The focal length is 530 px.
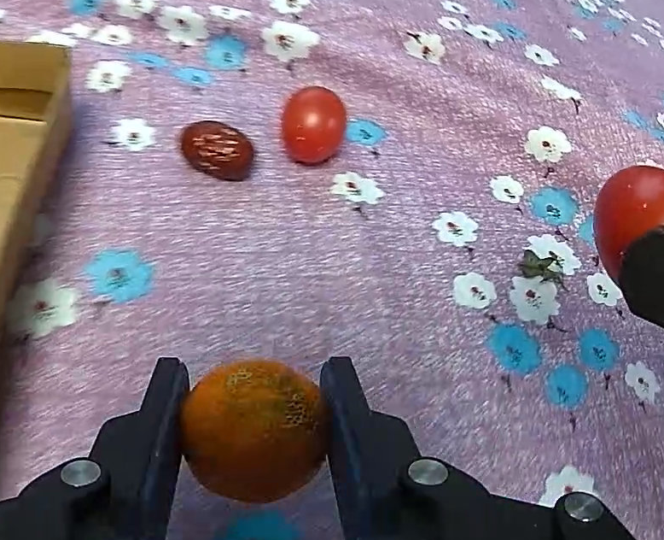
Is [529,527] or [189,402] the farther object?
[189,402]

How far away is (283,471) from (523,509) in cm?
4.8

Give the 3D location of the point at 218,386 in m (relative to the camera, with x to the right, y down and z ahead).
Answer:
(-0.023, 0.024, 0.104)

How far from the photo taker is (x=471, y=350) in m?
0.18

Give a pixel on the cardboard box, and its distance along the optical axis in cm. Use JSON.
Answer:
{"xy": [23, 207], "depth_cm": 14.8}

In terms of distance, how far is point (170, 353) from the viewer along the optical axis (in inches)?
6.35

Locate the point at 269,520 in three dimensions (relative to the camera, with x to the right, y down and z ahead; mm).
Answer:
(-16, 72, 139)

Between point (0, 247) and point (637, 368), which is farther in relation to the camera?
point (637, 368)

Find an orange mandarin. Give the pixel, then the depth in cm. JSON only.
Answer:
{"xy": [255, 429], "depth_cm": 10.0}

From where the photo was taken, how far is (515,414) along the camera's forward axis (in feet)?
0.57

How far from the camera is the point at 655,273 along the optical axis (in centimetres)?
9.2

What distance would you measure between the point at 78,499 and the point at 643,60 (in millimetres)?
491

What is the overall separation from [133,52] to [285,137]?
0.346 ft

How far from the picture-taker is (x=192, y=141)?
197mm

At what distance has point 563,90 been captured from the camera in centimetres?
26.1

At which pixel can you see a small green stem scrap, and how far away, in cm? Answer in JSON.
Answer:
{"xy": [539, 264], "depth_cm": 21.4}

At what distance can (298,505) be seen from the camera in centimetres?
14.3

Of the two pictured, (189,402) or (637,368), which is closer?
(189,402)

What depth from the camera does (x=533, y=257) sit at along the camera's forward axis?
216 millimetres

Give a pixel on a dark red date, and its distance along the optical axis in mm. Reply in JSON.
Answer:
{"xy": [217, 149], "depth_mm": 197}

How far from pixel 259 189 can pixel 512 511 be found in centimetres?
16.0
